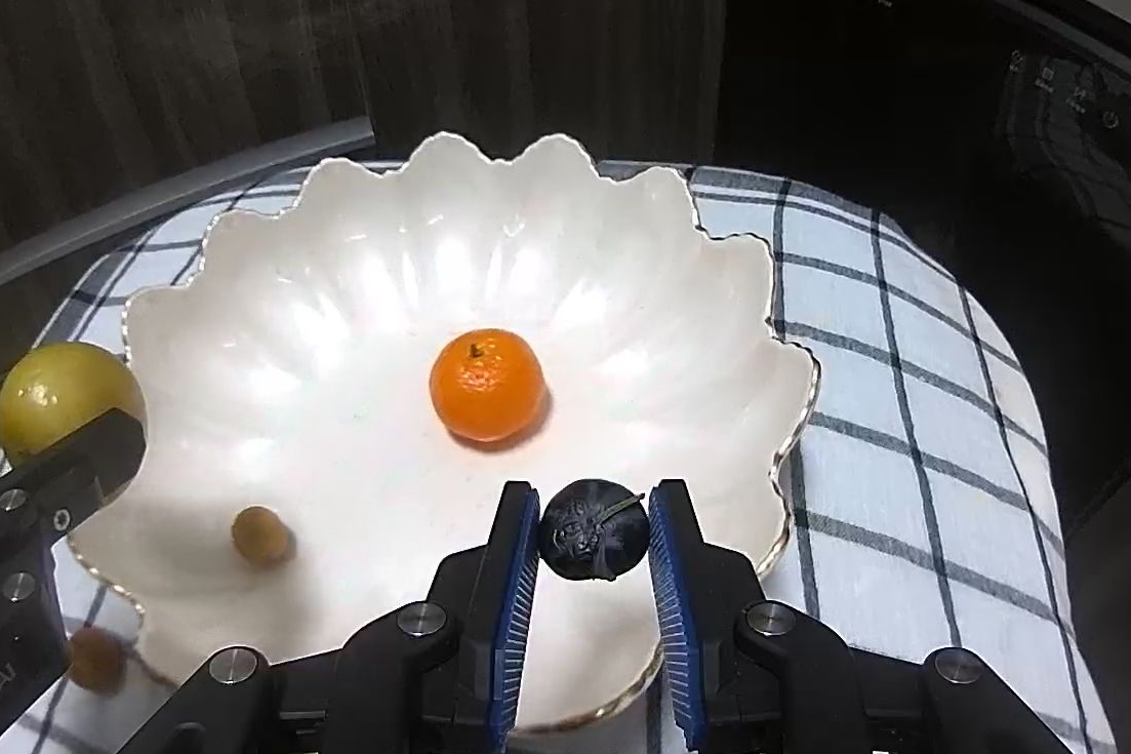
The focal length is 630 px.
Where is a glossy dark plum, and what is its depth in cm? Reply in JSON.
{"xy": [592, 531], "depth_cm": 11.1}
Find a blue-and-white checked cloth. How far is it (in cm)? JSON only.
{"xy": [917, 481], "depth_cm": 23.6}
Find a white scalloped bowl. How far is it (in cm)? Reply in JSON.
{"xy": [284, 369], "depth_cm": 28.4}
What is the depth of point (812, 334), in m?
0.300
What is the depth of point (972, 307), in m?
0.318
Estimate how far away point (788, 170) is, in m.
0.647
